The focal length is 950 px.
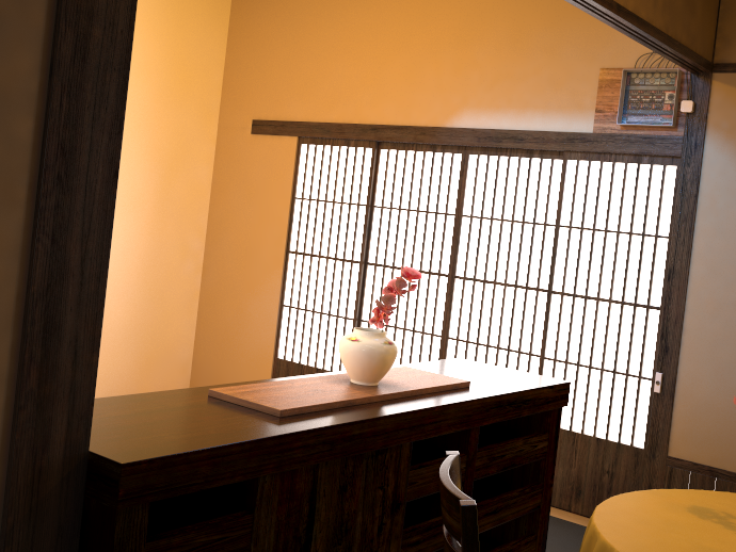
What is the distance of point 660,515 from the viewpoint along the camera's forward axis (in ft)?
9.94

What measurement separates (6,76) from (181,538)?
1059mm

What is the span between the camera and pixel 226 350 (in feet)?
22.7

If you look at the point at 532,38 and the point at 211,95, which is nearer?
the point at 532,38

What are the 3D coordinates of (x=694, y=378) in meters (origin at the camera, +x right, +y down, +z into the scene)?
(1.68, 0.52, 5.00)

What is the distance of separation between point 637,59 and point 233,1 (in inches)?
124

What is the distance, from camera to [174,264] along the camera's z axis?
6.85m

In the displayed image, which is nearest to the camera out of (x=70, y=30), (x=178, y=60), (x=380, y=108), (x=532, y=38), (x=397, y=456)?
(x=70, y=30)

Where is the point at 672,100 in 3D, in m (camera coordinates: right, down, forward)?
(1.61, -0.93, 5.05)

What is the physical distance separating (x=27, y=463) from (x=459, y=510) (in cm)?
89

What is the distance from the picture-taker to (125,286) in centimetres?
650

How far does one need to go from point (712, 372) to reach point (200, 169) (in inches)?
150

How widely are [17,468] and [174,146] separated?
16.7 feet

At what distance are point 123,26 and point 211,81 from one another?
5152mm

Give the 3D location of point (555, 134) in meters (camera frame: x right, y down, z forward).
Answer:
(1.07, -0.81, 5.44)

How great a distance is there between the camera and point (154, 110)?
256 inches

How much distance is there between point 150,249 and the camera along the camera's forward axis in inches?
262

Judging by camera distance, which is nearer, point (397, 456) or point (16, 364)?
point (16, 364)

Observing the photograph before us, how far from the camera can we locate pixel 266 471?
2.27 meters

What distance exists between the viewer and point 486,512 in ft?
10.8

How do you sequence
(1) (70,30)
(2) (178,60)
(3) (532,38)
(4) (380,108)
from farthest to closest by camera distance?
(2) (178,60) > (4) (380,108) > (3) (532,38) > (1) (70,30)

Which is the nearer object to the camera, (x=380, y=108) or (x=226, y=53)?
(x=380, y=108)

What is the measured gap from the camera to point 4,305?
5.78ft
